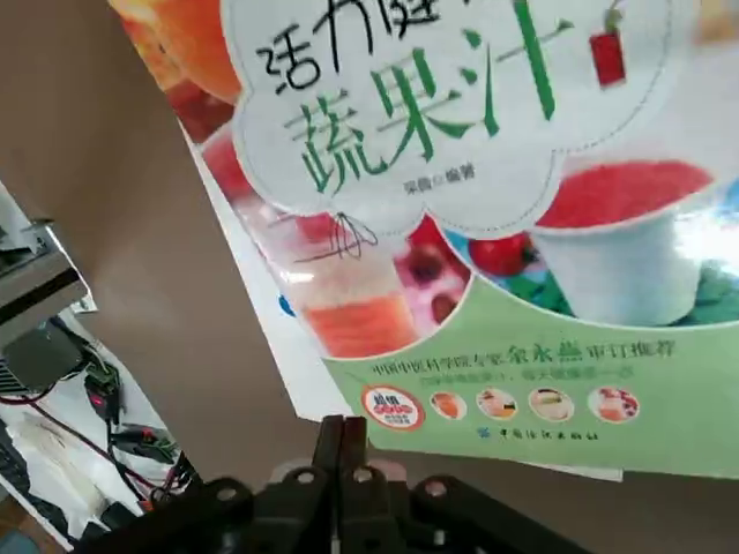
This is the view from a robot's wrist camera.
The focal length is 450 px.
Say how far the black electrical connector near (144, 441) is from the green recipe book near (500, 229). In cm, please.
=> 48cm
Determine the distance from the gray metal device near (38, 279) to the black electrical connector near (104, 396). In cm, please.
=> 18cm
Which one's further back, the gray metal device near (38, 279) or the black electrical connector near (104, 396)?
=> The black electrical connector
